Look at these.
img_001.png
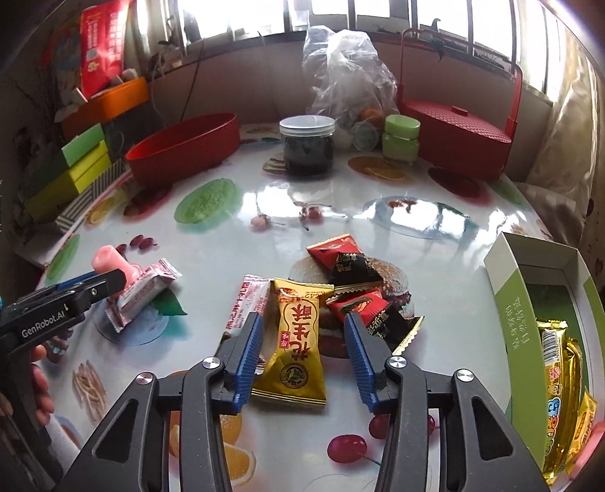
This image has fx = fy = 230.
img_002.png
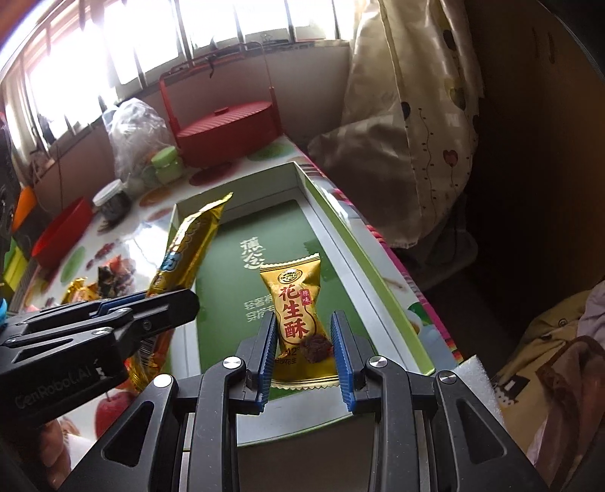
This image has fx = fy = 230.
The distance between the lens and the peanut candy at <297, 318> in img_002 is 0.114 meters.
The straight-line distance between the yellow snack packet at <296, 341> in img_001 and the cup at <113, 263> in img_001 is 0.166 meters.
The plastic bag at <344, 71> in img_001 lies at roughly 0.258 meters from the camera.
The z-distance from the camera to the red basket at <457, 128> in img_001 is 0.234 meters.
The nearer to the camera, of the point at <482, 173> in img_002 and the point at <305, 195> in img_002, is the point at <305, 195> in img_002.
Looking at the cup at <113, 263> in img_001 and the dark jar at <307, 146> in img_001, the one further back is the dark jar.
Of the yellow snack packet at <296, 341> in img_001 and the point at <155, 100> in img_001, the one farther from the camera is the point at <155, 100> in img_001.
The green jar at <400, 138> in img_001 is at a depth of 0.263 meters.
